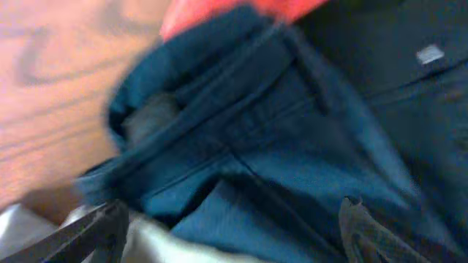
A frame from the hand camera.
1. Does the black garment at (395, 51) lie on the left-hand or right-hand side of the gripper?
right
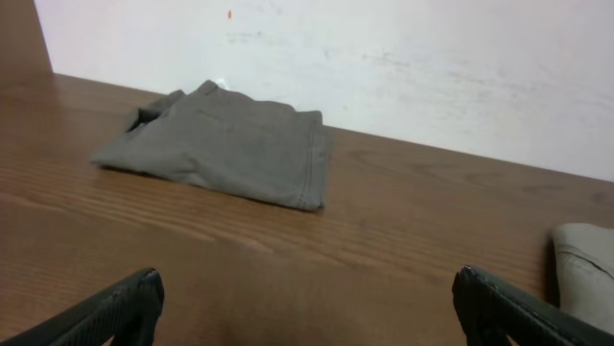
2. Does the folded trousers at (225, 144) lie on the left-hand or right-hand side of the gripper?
left
